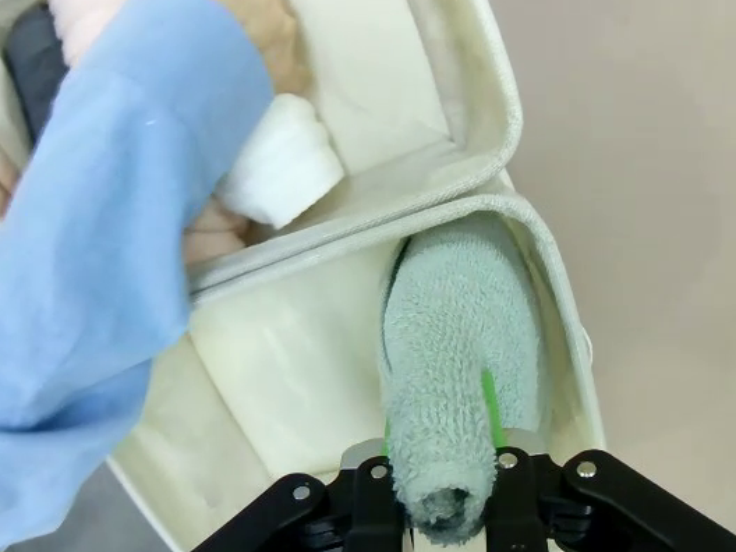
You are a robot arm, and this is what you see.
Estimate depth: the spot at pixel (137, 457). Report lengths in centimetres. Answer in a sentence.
Its depth is about 29 cm.
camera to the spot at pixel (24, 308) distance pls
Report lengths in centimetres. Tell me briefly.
Estimated at 16 cm.
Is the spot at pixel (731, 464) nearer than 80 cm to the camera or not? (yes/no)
yes
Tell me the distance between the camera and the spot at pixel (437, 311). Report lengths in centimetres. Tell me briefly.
Close to 15 cm.
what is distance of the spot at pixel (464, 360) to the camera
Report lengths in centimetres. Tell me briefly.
Approximately 13 cm.
